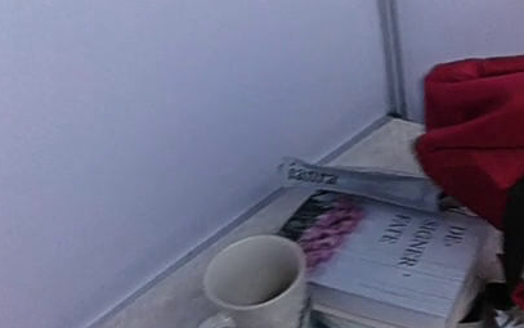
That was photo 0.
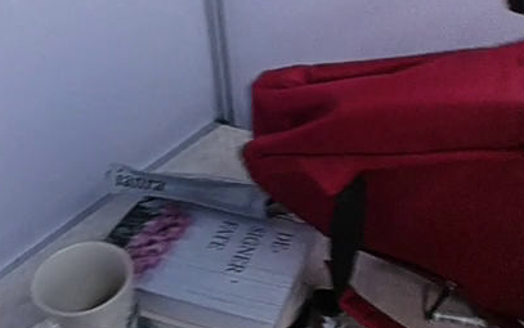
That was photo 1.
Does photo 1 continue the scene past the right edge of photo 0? yes
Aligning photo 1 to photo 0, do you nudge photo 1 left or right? right
